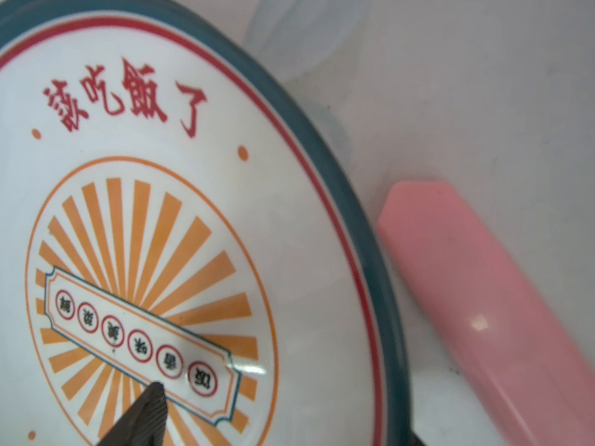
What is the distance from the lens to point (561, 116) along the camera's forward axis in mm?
88

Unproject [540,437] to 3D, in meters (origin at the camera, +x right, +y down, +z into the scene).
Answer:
(0.067, 0.056, 0.086)

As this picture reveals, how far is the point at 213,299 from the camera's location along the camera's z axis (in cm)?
8.7

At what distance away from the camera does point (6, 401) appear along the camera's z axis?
0.373 feet

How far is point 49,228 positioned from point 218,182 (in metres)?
0.08

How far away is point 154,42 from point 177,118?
1.8cm

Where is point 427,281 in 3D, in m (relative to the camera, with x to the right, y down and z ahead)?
(0.038, 0.017, 0.090)

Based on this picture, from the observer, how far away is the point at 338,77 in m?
0.10

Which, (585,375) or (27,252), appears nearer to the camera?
(585,375)

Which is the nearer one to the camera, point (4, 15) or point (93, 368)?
point (4, 15)

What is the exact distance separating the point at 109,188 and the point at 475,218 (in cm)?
11.6

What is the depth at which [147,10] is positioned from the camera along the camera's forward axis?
0.07 meters

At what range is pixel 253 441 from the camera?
8.7cm

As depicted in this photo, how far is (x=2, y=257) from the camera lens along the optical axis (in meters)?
0.11

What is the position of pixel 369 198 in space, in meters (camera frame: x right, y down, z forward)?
(0.023, -0.007, 0.099)

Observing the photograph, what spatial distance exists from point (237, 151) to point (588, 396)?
0.363ft

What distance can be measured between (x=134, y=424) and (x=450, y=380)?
0.325 ft

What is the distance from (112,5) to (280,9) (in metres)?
0.05

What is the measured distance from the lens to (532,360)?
86 millimetres

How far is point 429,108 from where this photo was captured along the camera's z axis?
93 millimetres
